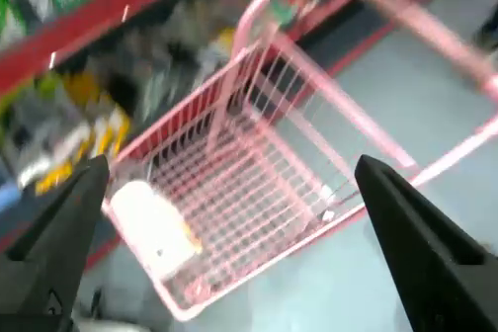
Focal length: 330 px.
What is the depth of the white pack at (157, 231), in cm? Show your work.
True size ≈ 16.9 cm
Edge pixels: (119, 189), (185, 262)
Apparent size = √((185 - 119)² + (262 - 189)²) = 98 px
Depth = focal length · true size / apparent size = 330 · 16.9 / 98 = 56.9 cm
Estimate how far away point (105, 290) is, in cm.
116.2
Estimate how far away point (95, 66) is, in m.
0.914
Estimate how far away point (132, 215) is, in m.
0.546
